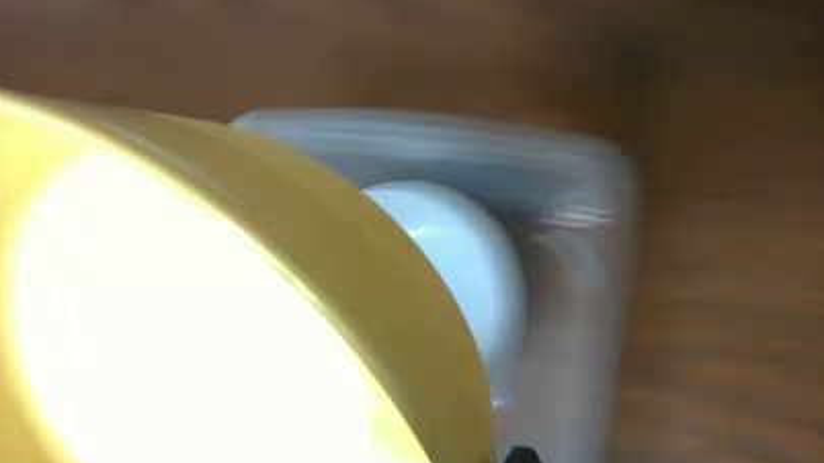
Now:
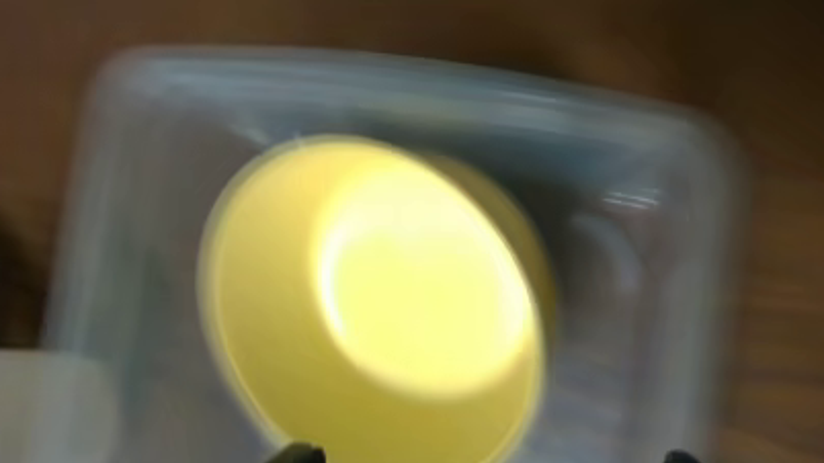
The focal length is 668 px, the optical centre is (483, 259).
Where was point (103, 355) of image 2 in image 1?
hidden
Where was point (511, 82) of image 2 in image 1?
[493, 134]
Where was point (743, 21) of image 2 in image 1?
[663, 85]
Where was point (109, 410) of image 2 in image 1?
hidden
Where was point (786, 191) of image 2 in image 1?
[698, 209]
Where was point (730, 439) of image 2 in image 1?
[661, 401]
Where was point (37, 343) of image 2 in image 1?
hidden
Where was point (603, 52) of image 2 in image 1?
[561, 110]
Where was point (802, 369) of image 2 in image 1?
[715, 345]
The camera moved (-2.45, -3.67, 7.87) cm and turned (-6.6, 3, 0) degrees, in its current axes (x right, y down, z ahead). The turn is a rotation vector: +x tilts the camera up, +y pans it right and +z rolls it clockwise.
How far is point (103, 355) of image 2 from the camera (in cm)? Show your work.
Same point in image 1: hidden, so can't triangulate
Depth ≈ 30.7 cm
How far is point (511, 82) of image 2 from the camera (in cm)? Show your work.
Same point in image 1: (493, 134)
Lens distortion: small
Corrected for the turn = (493, 134) rotated by (6.6, -3, 0) degrees = (458, 52)
Disparity in x = 458 - 511 = -53 px
Pixels from centre = 458 - 483 = -25 px
Depth = (focal length × move right - pixels from centre × move ahead) / disparity = (668 × (-2.45) - (-25) × 7.87) / (-53) = (-1636.6 - (-196.75)) / (-53) = -1439.85 / (-53) = 27.2 cm
